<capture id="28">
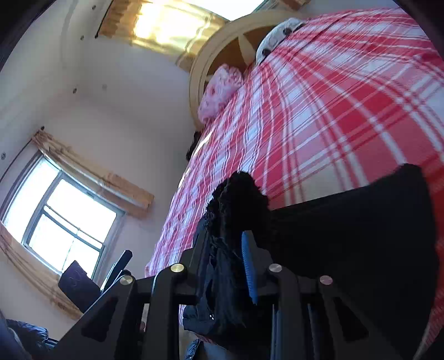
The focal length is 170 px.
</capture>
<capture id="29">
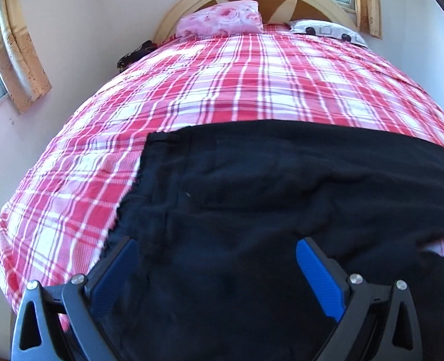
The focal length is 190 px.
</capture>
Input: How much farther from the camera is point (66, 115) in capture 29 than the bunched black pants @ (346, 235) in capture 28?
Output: 0.90 metres
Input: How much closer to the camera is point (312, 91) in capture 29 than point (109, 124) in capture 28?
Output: 1.46 metres
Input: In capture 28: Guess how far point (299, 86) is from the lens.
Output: 0.34 metres
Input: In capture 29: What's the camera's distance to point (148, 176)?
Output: 0.22 metres
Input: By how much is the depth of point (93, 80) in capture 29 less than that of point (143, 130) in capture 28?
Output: 0.91 metres
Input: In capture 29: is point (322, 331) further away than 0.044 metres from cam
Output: Yes
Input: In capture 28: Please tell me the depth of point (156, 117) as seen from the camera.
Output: 2.01 metres
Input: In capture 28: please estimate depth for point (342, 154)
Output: 0.13 metres
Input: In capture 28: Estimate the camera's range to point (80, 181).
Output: 1.29 metres
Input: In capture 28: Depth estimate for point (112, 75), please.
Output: 1.49 metres
